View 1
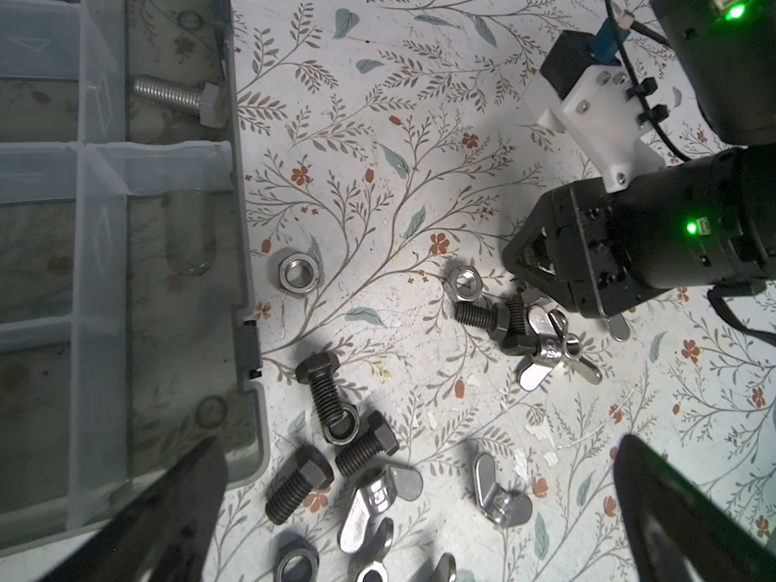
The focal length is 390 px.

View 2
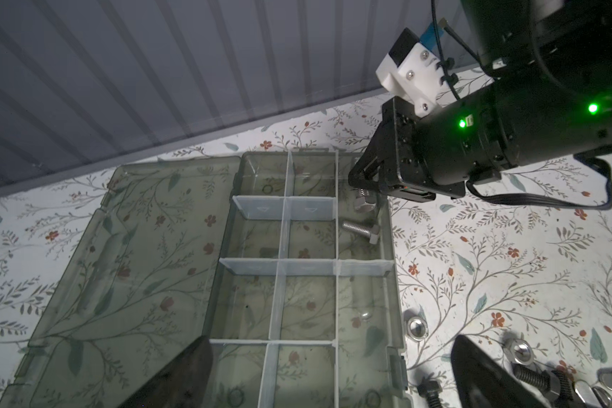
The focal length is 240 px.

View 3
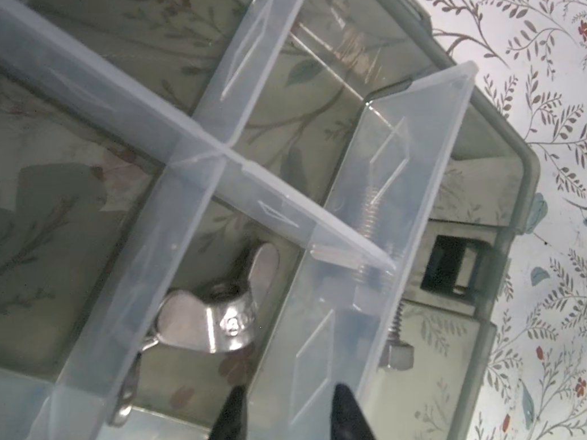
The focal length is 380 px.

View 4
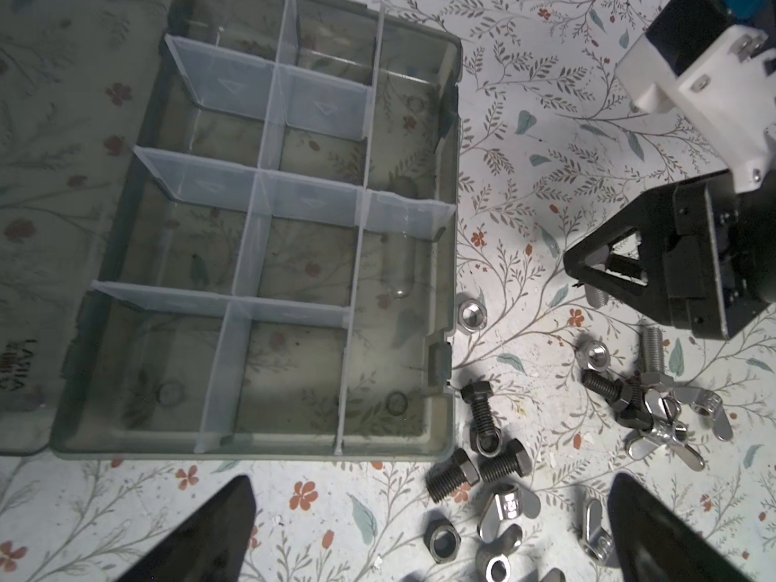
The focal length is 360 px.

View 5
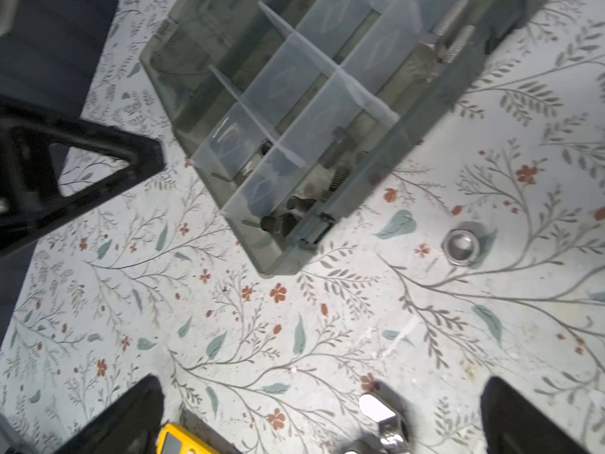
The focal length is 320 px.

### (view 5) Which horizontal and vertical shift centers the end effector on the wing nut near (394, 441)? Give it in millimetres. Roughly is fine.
You'd go 50mm right and 135mm down.

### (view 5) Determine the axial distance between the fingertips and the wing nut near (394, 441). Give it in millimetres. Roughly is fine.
Roughly 62mm ahead of the tips.

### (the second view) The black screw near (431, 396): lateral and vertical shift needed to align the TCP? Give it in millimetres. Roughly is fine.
Correction is 101mm right and 171mm down.

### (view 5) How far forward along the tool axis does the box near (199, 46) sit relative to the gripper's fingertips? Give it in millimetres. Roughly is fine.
Approximately 407mm.

